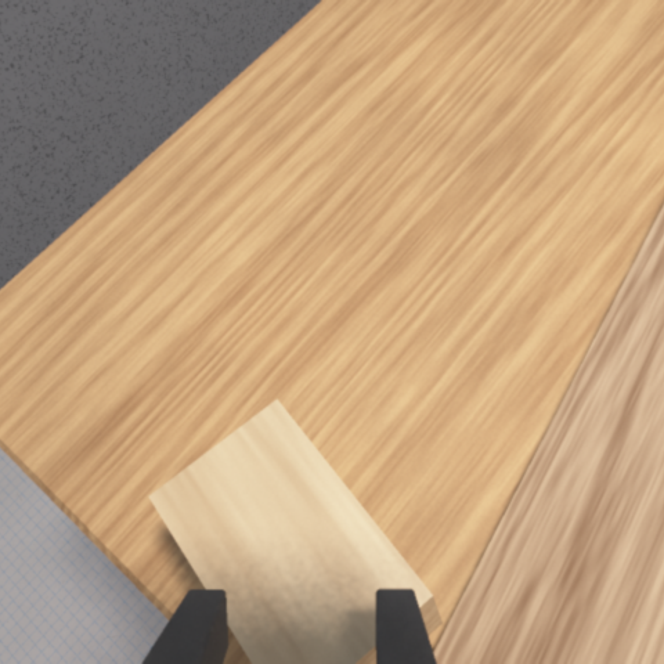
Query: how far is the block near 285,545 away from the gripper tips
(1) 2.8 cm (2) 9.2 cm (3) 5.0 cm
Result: 1
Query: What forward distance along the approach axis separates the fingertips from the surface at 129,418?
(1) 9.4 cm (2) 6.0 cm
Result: 1
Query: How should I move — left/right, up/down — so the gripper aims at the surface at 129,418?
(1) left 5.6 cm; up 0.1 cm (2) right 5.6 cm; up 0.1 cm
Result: 1
